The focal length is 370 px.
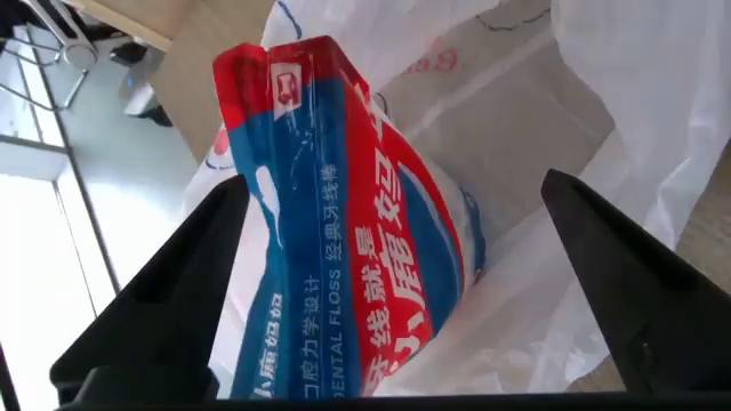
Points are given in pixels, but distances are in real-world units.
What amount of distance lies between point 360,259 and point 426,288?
0.178 feet

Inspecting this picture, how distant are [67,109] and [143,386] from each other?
10.304 ft

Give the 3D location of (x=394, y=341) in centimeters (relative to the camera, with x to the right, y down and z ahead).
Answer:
(1.1, 5.6, 14.8)

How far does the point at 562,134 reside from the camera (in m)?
0.221

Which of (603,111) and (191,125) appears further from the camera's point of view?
(191,125)

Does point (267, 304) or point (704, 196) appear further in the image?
point (704, 196)

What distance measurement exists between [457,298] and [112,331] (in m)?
0.175

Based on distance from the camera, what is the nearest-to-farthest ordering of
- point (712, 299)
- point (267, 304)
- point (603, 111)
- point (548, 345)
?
point (712, 299)
point (267, 304)
point (548, 345)
point (603, 111)

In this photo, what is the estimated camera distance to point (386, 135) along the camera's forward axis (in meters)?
0.194

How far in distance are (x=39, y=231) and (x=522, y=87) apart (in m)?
2.632

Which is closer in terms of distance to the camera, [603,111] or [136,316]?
[136,316]

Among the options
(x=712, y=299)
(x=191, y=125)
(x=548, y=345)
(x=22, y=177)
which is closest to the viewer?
(x=712, y=299)

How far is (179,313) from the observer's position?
0.077 meters

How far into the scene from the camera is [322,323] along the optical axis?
0.416ft

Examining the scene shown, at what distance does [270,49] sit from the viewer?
15.0 centimetres

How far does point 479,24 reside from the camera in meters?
0.249

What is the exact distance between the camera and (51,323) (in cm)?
177.3

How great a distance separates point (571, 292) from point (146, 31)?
22.04 inches

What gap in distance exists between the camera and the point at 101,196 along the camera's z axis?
79.85 inches

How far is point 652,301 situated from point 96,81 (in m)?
2.921

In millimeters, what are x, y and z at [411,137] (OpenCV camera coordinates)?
(33, -46, 270)

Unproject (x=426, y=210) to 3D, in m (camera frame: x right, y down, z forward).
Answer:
(0.032, 0.005, 0.201)

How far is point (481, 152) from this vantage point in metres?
0.247
